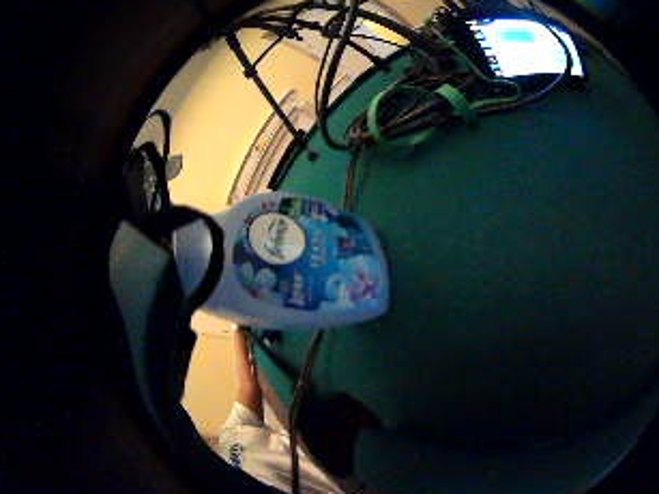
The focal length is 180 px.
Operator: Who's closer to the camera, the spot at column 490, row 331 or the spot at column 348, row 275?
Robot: spot at column 490, row 331
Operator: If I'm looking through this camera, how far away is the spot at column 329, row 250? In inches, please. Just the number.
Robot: 4
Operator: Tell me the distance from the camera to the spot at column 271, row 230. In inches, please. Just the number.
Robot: 4
